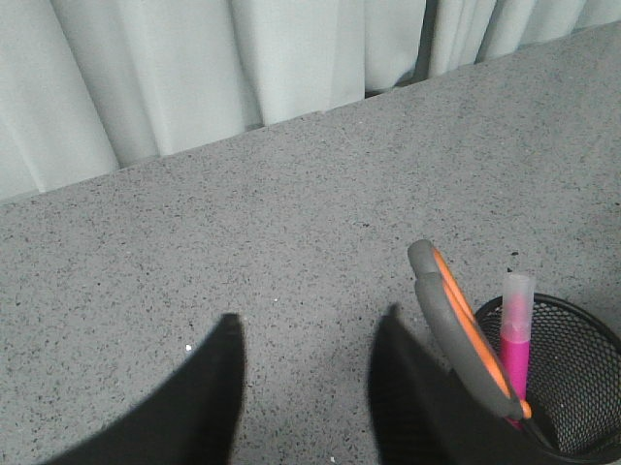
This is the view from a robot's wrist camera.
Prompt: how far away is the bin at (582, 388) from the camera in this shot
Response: 27.3 cm

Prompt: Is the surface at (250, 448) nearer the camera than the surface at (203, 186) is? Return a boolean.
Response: true

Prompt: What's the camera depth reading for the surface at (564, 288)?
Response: 39.1 cm

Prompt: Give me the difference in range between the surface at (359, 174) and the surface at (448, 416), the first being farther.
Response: 39.5 cm

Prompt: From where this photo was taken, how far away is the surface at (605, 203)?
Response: 45.8 cm

